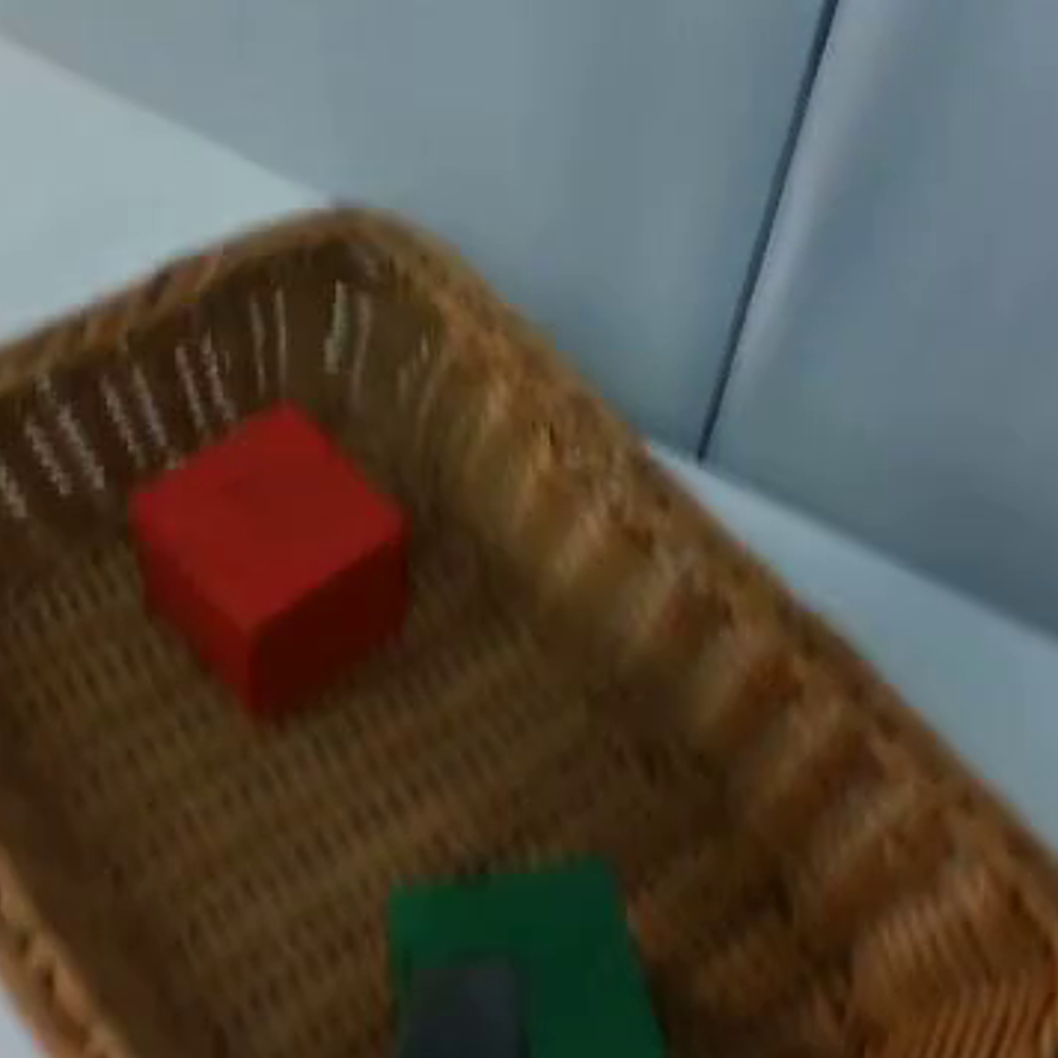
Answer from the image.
> What's the minimum gripper opening that fits around the red cube located at <271, 548>? Use a full sentence.
The physical width of the red cube located at <271, 548> comes out to 6.8 cm.
